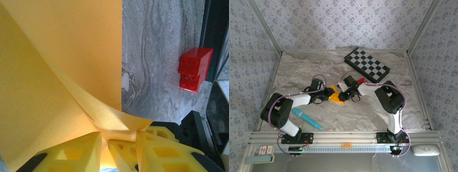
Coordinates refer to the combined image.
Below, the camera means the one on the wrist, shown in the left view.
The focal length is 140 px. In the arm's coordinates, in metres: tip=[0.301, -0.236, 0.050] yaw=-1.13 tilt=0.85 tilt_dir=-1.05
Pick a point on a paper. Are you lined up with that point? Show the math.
Paper: pixel (71, 53)
Spot straight below the gripper: (94, 124)
Offset right in the picture ≈ -0.008 m
Offset up in the picture ≈ 0.053 m
Picture right, in the arm's axes = (cos(yaw), sin(yaw)) = (cos(-1.13), sin(-1.13)) = (0.427, -0.904)
Picture up, in the arm's axes = (-sin(yaw), cos(yaw)) = (0.904, 0.427)
Move = offset right * picture right + offset up * picture up = -0.008 * (0.427, -0.904) + 0.053 * (0.904, 0.427) = (0.044, 0.030) m
Goal = tip + move = (0.301, -0.236) + (0.044, 0.030) = (0.345, -0.206) m
Distance to move = sqrt(0.044^2 + 0.030^2) = 0.053 m
Lined up (within 0.02 m)? 0.053 >= 0.02, so no
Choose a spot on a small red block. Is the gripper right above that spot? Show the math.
Small red block: pixel (193, 70)
Spot straight below the gripper: (94, 124)
Offset right in the picture ≈ 0.193 m
Offset up in the picture ≈ 0.005 m
Picture right, in the arm's axes = (cos(yaw), sin(yaw)) = (cos(-1.13), sin(-1.13)) = (0.427, -0.904)
Picture up, in the arm's axes = (-sin(yaw), cos(yaw)) = (0.904, 0.427)
Move = offset right * picture right + offset up * picture up = 0.193 * (0.427, -0.904) + 0.005 * (0.904, 0.427) = (0.087, -0.172) m
Goal = tip + move = (0.301, -0.236) + (0.087, -0.172) = (0.388, -0.408) m
Distance to move = sqrt(0.087^2 + (-0.172)^2) = 0.193 m
Lined up (within 0.02 m)? 0.193 >= 0.02, so no
